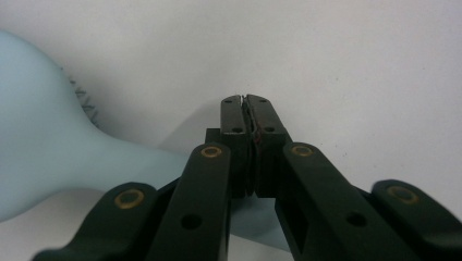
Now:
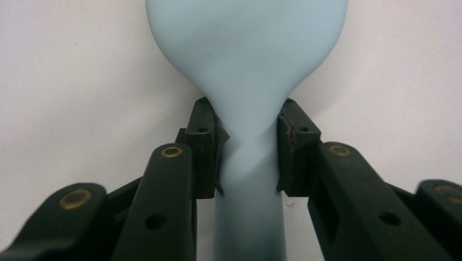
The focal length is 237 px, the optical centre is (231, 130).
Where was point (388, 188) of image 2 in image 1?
on the gripper
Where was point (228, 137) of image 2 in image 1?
moved
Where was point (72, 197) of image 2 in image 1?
on the gripper
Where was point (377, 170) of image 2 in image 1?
hidden
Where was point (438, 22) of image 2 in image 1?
[226, 68]
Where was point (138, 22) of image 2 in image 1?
out of view
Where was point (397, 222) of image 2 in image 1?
on the gripper
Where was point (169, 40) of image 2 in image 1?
out of view
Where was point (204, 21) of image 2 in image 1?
out of view
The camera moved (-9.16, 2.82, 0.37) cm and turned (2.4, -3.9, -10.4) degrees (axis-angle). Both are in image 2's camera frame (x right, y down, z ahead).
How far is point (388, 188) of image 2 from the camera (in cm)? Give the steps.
In image 1: it moves with the camera, so can't triangulate
Estimated depth ≈ 5.6 cm
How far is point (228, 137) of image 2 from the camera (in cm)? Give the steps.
In image 1: it moved, so can't triangulate
Estimated depth ≈ 8.3 cm
